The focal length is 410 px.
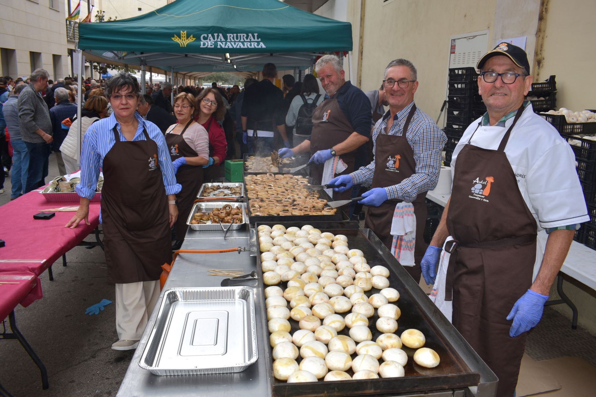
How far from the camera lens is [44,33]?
23719mm

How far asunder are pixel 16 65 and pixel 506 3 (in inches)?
928

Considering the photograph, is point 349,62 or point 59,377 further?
point 349,62

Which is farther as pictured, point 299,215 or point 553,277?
point 299,215

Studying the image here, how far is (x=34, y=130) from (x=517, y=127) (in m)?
7.88

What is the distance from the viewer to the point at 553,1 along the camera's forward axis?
4273mm

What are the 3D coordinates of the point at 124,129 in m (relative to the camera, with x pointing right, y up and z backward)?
(-1.29, 0.51, -3.06)

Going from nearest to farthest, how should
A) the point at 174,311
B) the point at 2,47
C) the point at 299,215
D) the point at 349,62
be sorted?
the point at 174,311 → the point at 299,215 → the point at 349,62 → the point at 2,47

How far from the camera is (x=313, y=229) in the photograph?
8.91ft

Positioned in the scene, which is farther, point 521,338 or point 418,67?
point 418,67

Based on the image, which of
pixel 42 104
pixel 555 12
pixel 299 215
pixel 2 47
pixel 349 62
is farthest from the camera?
pixel 2 47

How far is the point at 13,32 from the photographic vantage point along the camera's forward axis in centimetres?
2052

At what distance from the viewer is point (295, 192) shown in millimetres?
3979

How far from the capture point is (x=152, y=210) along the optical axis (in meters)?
3.15

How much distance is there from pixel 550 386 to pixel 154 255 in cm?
302

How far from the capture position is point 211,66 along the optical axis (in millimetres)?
13094

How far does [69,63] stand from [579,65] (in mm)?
31390

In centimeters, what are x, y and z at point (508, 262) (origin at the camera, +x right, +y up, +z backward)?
(104, -31, -203)

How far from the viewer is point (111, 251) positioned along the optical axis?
309cm

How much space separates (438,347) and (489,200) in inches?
33.0

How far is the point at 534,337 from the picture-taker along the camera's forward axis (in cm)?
371

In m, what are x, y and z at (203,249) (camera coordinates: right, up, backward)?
(-0.64, -0.35, -2.78)

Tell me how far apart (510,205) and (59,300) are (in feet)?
14.3
